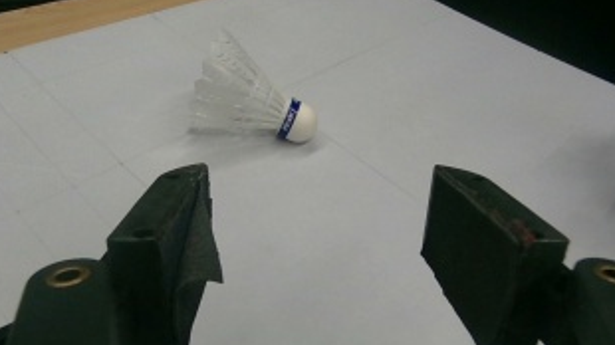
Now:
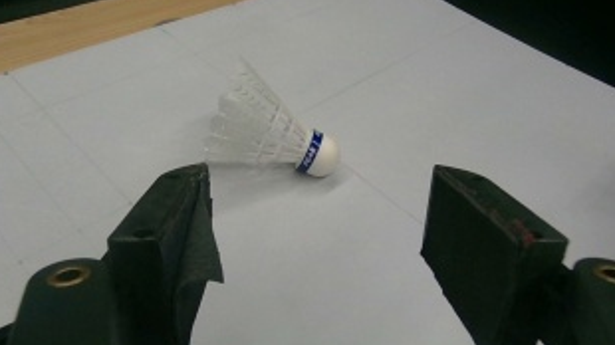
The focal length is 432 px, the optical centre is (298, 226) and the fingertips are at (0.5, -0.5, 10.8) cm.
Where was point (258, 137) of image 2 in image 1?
[241, 105]
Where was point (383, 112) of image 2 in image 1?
[361, 88]
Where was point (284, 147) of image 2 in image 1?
[265, 115]
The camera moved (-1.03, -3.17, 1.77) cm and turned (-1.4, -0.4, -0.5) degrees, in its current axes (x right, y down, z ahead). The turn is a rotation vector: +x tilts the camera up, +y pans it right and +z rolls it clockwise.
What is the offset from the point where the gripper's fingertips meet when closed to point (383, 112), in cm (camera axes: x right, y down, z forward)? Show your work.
Same point in image 1: (361, 88)
Lens distortion: small
Without the rotation = (361, 88) rotated by (1.4, 0.4, 0.5) degrees = (366, 77)
Shift in y = 77 - 112 = -35 px
Pixels from centre = 77 - 226 = -149 px
Depth = (focal length * move down - pixels from centre * move ahead) / shift = (432 * (-3.17) - (-149) * 1.77) / (-35) = (-1369.44 - (-263.73)) / (-35) = -1105.71 / (-35) = 31.6 cm
Right of the camera = (x - centre x) * depth / focal length = (383 - 298) * 31.6 / 432 = 6.2 cm
Down from the camera = (y - centre y) * depth / focal length = (112 - 226) * 31.6 / 432 = -8.3 cm
Offset = (right, down, depth) - fingertips = (6.2, -8.3, 31.6) - (0.5, -0.5, 10.8) = (5.7, -7.8, 20.8) cm
Would closing now pinch that exact spot? no
